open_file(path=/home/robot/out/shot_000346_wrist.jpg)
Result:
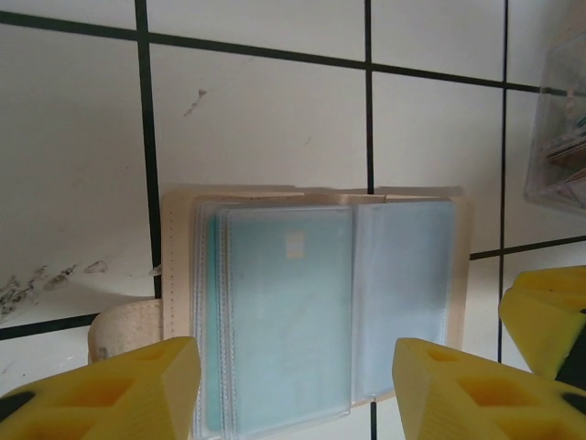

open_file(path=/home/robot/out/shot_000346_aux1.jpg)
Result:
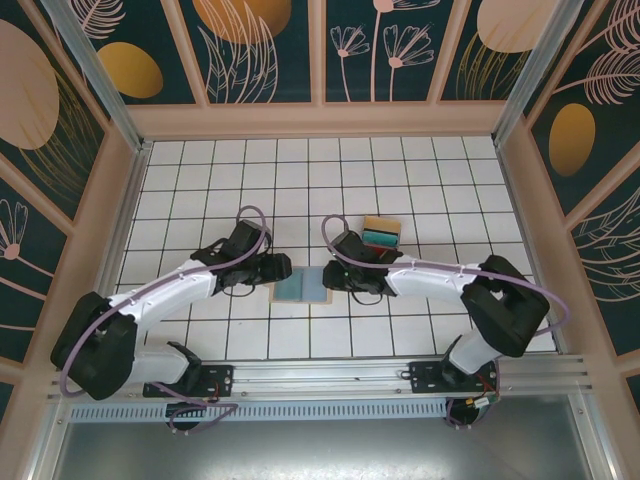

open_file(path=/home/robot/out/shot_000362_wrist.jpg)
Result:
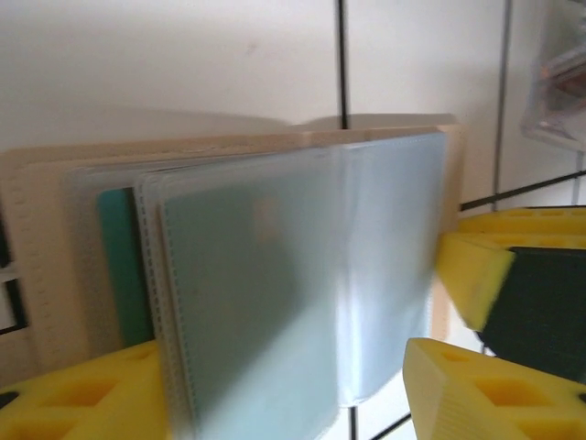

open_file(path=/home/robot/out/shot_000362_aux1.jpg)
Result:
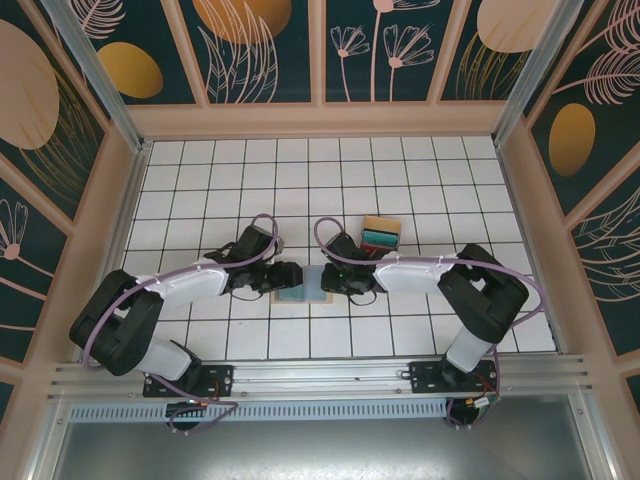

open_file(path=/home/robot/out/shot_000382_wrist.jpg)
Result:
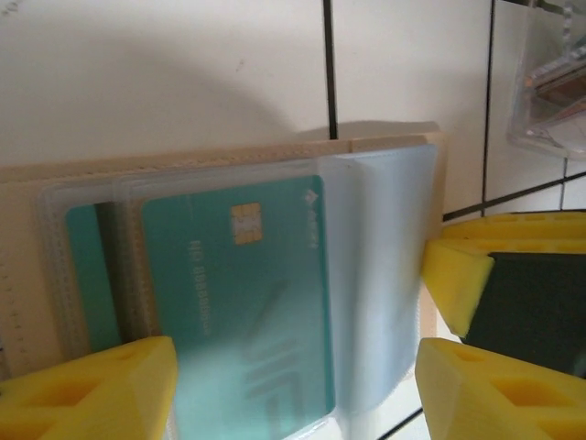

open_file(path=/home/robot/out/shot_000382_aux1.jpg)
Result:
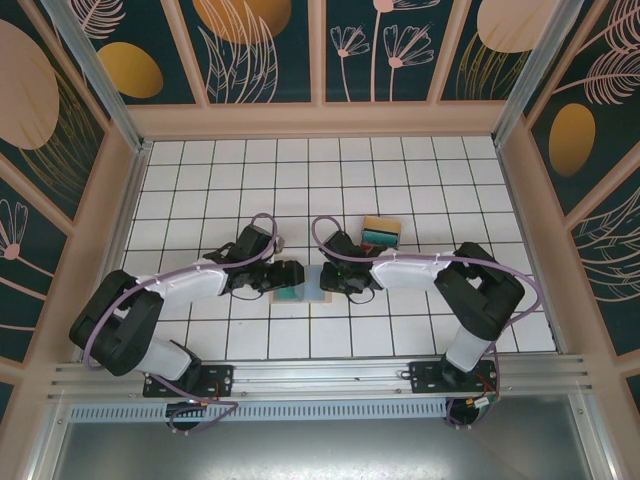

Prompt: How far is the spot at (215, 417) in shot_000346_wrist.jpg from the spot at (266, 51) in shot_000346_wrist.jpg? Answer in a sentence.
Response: In the real scene, the spot at (215, 417) in shot_000346_wrist.jpg and the spot at (266, 51) in shot_000346_wrist.jpg are separated by 150 mm, point to point.

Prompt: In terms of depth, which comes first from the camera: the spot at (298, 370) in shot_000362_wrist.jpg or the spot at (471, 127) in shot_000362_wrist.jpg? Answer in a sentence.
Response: Of the spot at (298, 370) in shot_000362_wrist.jpg and the spot at (471, 127) in shot_000362_wrist.jpg, the shallower in depth is the spot at (298, 370) in shot_000362_wrist.jpg.

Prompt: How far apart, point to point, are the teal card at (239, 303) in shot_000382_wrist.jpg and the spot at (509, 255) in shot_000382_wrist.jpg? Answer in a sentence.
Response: Between the teal card at (239, 303) in shot_000382_wrist.jpg and the spot at (509, 255) in shot_000382_wrist.jpg, the distance is 89 mm.

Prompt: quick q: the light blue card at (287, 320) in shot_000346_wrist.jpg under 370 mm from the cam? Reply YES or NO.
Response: YES

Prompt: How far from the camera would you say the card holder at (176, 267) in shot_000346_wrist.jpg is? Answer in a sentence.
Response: The scene depth at the card holder at (176, 267) in shot_000346_wrist.jpg is 136 mm.

